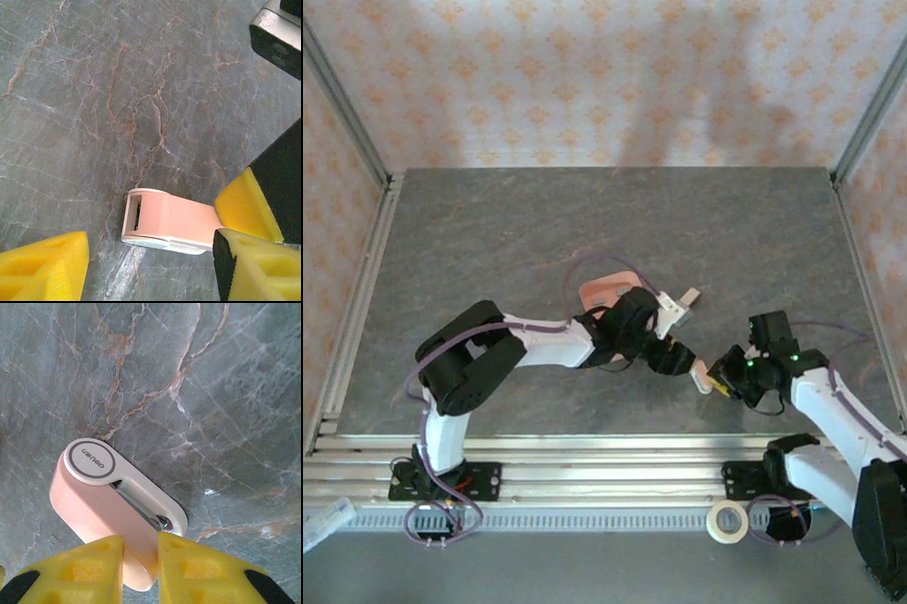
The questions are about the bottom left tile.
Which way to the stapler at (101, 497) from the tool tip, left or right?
left
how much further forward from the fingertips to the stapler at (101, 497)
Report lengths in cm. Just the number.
1.2
